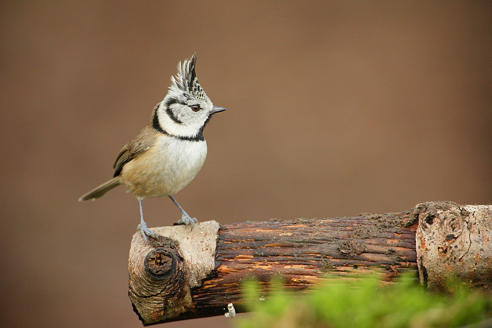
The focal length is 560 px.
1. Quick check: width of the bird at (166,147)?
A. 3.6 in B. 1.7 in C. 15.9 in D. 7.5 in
B.
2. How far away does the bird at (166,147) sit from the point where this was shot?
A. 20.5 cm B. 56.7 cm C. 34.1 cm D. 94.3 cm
C.
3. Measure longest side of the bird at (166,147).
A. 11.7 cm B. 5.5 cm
A.
